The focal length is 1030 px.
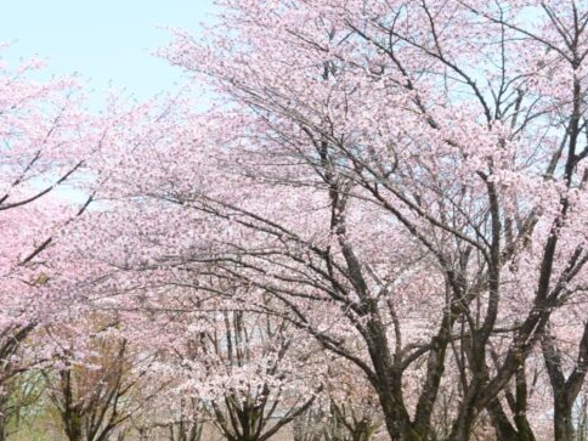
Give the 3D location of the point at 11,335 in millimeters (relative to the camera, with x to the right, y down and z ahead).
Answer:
(-7280, 2977, 26664)

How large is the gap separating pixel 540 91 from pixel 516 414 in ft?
24.5

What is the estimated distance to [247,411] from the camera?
25762 millimetres

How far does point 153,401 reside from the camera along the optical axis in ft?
118

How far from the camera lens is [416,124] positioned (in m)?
14.1

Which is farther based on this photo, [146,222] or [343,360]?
[343,360]

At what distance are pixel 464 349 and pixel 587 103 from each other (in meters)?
4.19

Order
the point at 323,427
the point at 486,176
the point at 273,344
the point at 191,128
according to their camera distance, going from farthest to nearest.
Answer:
the point at 323,427 > the point at 273,344 > the point at 191,128 > the point at 486,176

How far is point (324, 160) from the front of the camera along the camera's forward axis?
1508cm

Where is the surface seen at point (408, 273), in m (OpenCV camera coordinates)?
(1.84, 0.86, 16.56)

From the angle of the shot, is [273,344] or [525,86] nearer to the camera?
[525,86]

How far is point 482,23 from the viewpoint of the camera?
1473 centimetres

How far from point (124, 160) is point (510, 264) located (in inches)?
256

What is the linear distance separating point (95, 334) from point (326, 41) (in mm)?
16298

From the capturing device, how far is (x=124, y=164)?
16936mm

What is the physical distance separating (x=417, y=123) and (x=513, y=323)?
18.6ft

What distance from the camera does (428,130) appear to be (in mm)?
14100

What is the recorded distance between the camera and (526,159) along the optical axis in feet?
57.8

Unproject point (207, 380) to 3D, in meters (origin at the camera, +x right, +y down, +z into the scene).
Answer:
(-2.05, 3.78, 24.33)

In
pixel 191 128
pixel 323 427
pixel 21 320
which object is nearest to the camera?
pixel 191 128

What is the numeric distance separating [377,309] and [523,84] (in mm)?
3979

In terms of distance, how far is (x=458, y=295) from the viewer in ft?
49.1

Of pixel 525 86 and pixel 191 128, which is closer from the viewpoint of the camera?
pixel 525 86
